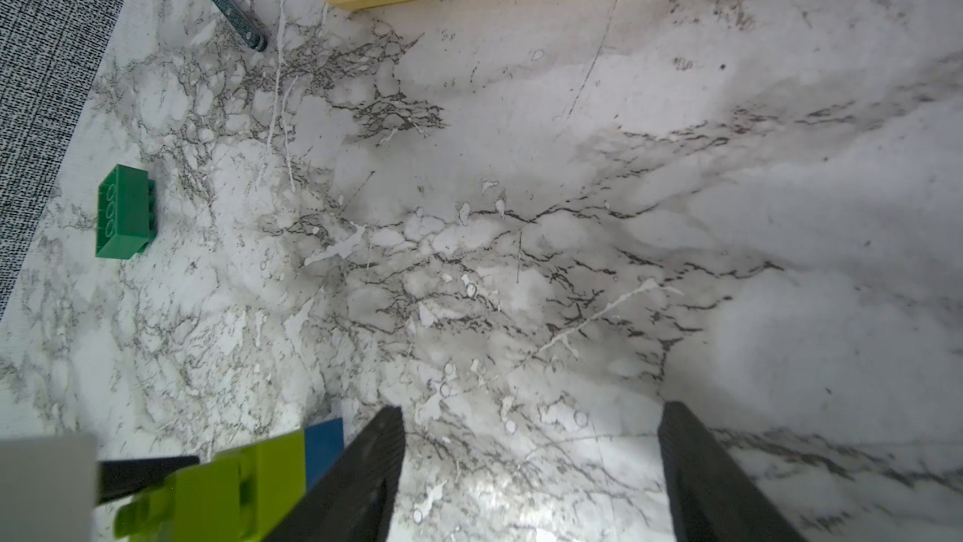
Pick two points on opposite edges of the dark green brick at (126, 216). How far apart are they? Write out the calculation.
Physical size ≈ 7.1 cm
Endpoints: (124, 259), (129, 166)
Apparent size = √((129 - 124)² + (259 - 166)²) = 93 px
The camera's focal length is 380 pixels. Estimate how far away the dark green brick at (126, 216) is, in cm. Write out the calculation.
Distance = focal length × physical size / apparent size = 380 × 7.1 / 93 = 29.0 cm
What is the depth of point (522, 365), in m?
0.15
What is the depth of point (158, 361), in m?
0.27
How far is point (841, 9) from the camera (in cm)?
12.5
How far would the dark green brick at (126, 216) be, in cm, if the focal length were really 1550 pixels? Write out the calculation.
Distance = focal length × physical size / apparent size = 1550 × 7.1 / 93 = 118.3 cm
